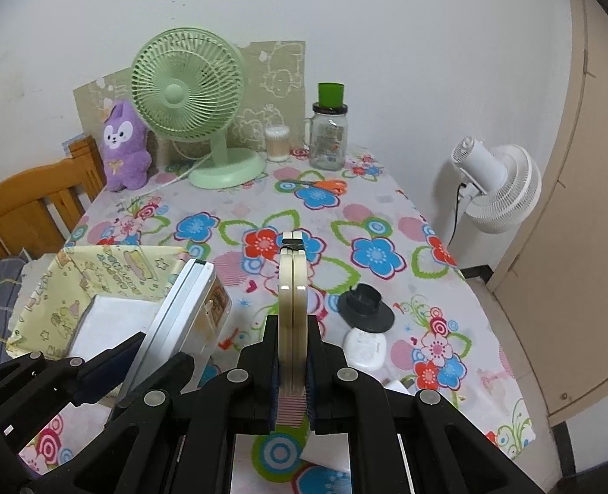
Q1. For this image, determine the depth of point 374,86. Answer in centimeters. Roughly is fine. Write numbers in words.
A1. Fifty-seven centimetres.

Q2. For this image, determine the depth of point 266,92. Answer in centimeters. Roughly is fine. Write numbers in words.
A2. Fifty-five centimetres.

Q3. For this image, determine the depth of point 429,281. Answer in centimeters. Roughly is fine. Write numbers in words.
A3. Thirty-three centimetres.

